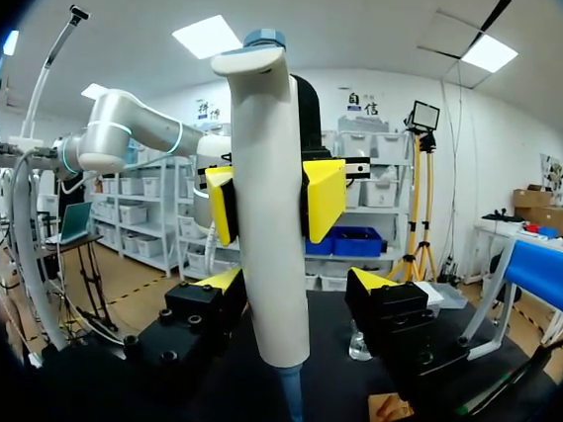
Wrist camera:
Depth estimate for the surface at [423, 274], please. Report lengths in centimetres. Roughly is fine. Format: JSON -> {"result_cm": 197}
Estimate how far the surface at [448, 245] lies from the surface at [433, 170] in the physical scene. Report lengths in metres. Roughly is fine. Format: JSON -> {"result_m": 0.96}
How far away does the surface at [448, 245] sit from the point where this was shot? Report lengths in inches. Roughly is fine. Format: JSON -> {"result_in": 76}
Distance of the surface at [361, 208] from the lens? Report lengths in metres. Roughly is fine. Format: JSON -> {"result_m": 1.66}
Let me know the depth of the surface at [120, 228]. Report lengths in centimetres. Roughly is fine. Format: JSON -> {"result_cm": 268}
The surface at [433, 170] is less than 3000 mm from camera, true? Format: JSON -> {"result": true}
